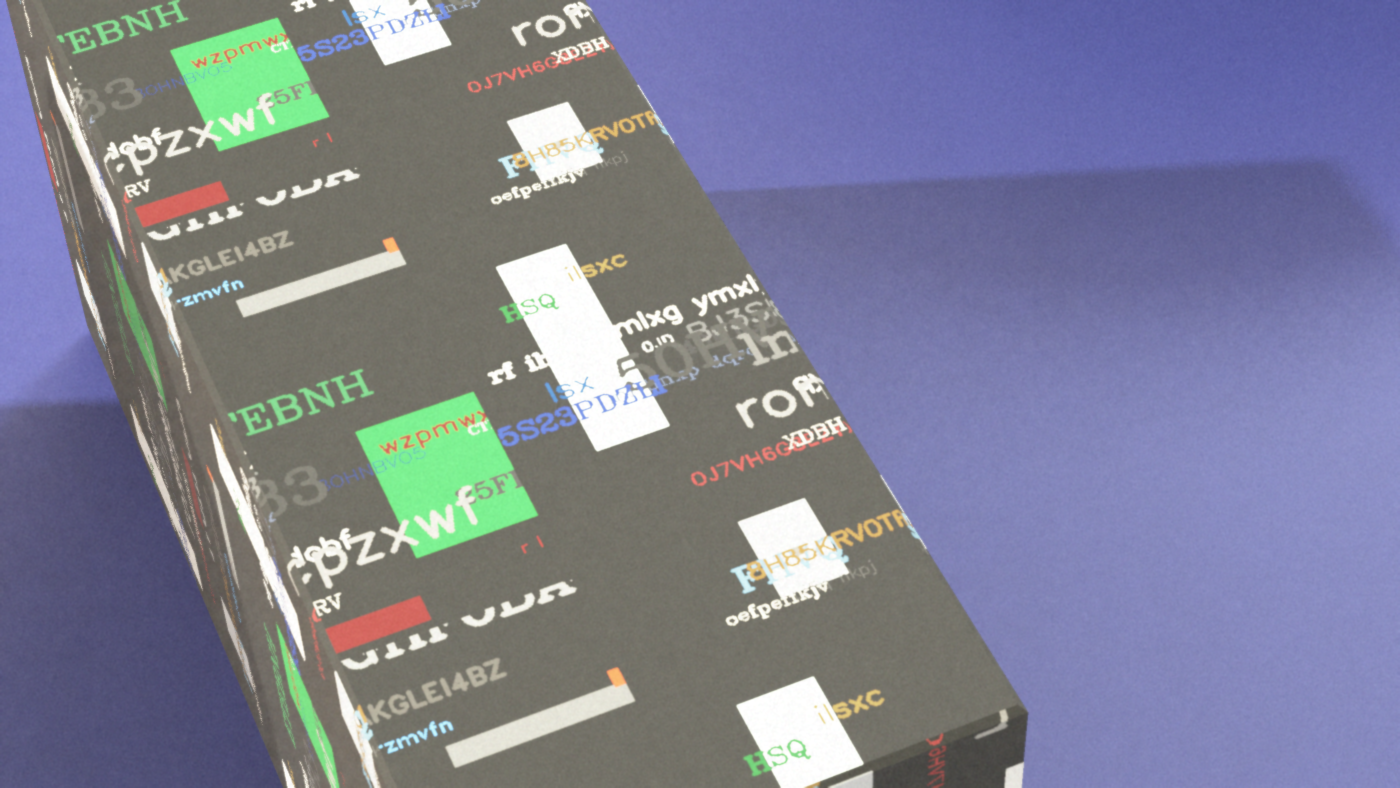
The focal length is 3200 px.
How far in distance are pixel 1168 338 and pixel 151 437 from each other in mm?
147

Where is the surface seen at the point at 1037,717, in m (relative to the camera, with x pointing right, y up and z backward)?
(0.045, -0.043, -0.423)

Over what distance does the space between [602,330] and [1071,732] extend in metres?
0.106

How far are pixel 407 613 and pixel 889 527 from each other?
5.1cm

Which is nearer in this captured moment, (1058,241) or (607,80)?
(607,80)

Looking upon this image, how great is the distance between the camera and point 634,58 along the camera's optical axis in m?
0.509

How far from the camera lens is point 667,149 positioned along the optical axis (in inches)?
14.56

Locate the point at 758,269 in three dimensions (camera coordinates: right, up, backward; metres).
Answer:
(0.009, 0.019, -0.478)

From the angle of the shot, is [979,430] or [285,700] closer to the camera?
[285,700]

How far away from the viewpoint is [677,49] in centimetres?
51.0

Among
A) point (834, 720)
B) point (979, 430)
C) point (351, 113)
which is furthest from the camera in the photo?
point (979, 430)

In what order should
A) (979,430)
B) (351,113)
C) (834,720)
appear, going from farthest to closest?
(979,430), (351,113), (834,720)

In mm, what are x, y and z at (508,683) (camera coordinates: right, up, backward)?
(-19, -29, -320)

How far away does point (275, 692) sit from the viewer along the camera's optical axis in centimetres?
38.6

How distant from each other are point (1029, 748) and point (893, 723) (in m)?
0.108

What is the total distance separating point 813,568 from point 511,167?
68 millimetres

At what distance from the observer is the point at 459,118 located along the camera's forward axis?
374mm

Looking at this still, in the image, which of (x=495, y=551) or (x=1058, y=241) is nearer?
(x=495, y=551)

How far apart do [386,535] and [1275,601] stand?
0.151 m

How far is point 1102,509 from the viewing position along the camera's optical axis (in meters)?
0.446

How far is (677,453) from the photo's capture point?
34.0cm

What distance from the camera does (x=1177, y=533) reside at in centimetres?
44.3

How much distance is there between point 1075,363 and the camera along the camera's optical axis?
464 mm
